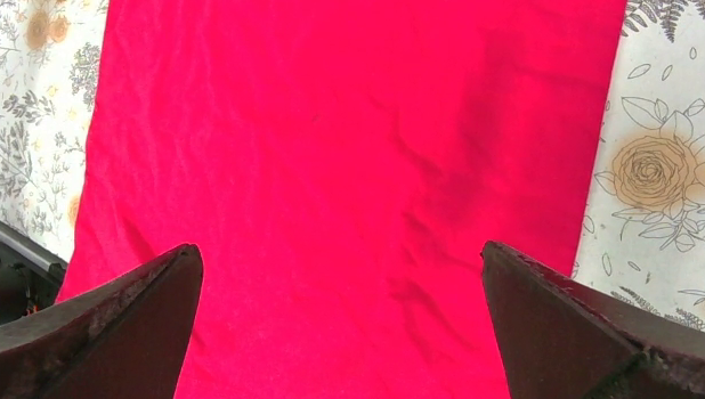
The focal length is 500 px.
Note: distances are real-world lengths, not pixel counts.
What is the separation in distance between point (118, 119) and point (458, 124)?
332mm

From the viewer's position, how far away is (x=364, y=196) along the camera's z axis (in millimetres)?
351

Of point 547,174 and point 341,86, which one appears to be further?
point 341,86

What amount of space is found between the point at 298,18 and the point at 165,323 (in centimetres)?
31.0

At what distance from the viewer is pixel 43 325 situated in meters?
0.084

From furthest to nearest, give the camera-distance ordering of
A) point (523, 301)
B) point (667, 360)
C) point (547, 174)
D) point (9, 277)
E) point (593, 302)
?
point (9, 277) → point (547, 174) → point (523, 301) → point (593, 302) → point (667, 360)

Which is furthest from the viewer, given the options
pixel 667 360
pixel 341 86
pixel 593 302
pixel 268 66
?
pixel 268 66

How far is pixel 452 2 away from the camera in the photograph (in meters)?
0.324

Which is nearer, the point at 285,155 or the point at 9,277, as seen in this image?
the point at 285,155

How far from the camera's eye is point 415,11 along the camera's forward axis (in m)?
0.335

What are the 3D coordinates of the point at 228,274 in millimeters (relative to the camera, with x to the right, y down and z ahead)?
(-102, 61, 406)

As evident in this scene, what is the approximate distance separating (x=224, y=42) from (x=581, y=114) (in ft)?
0.929

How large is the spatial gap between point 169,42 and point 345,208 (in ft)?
0.768

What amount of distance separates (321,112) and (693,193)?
0.238 m

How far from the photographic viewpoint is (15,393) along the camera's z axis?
6.6cm

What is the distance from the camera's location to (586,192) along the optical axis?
28.9 cm

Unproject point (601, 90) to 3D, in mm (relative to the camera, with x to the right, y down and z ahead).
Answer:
(144, -63, 286)

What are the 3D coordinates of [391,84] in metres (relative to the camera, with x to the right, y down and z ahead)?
(0.027, -0.080, 0.343)

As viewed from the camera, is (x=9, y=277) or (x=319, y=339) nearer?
(x=319, y=339)

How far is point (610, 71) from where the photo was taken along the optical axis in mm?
284

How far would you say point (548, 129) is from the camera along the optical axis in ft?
0.978

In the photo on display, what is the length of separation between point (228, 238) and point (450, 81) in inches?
8.49

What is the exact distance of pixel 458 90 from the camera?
0.322 meters
